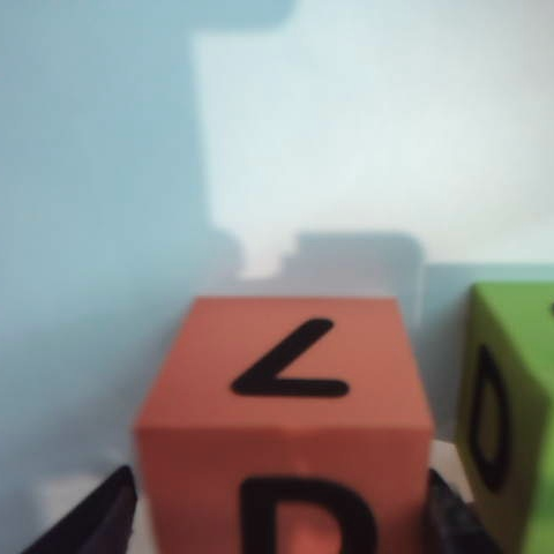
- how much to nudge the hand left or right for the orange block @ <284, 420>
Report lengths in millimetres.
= right 2
